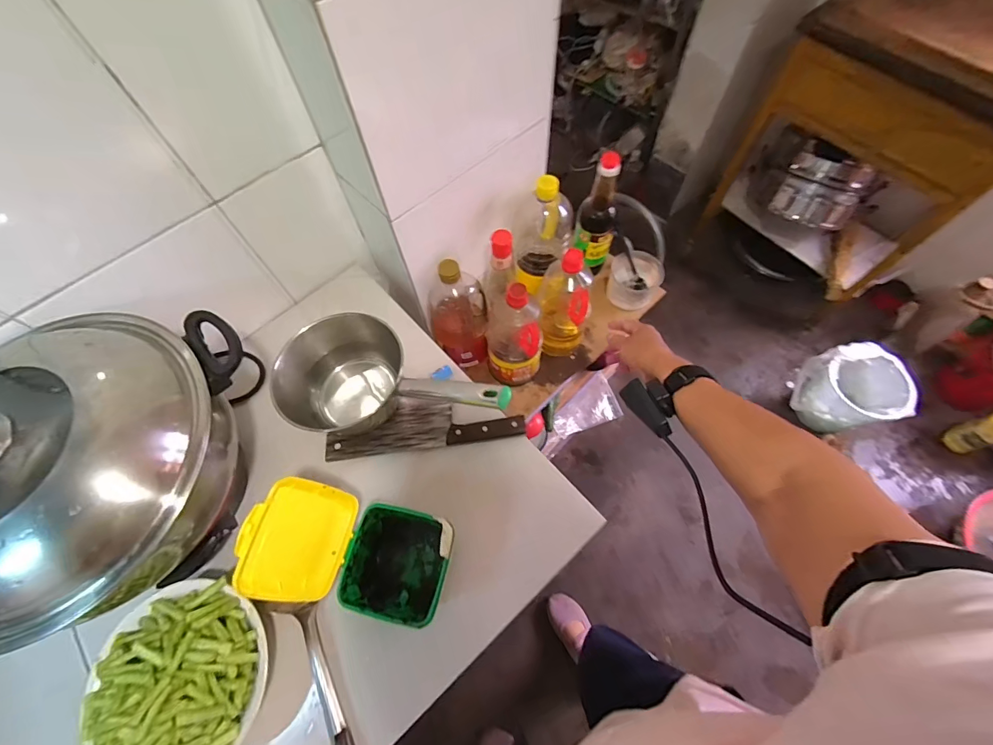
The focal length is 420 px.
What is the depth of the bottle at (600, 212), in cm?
80.7
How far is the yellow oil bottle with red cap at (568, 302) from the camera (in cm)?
74.1
